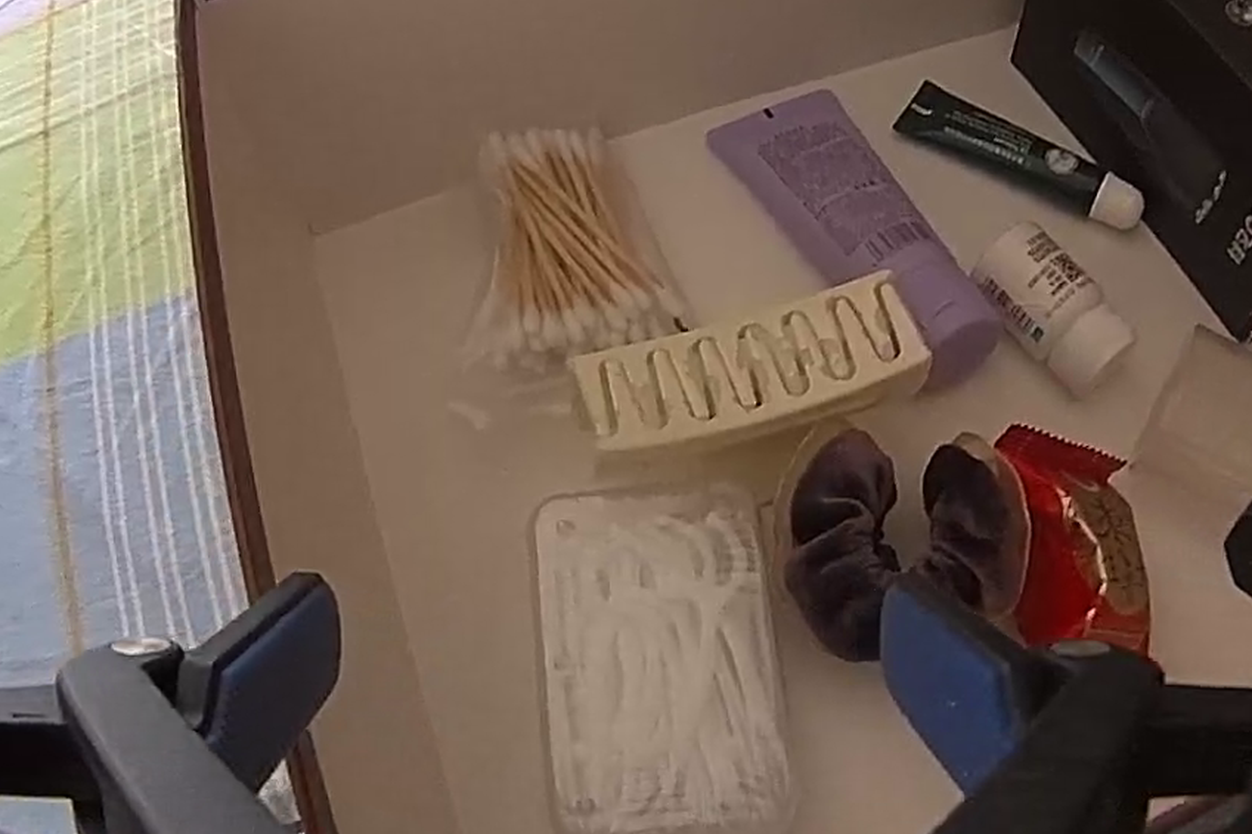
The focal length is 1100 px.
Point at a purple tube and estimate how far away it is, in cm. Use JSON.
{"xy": [800, 155], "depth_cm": 33.3}
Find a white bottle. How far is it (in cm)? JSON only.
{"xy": [1040, 288], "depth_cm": 29.1}
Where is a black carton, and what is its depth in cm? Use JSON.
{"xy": [1178, 62], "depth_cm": 27.9}
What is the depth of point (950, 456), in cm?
25.9
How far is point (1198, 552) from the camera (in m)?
0.272
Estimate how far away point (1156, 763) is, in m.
0.086
